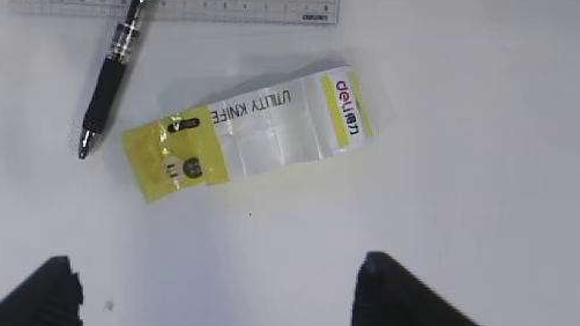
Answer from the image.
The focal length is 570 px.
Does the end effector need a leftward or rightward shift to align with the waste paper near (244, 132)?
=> right
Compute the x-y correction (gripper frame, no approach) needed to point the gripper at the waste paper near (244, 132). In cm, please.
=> right 1.8 centimetres; down 2.9 centimetres
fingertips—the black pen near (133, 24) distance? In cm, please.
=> approximately 18.9 centimetres
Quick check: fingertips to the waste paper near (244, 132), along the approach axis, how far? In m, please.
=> approximately 0.147 metres
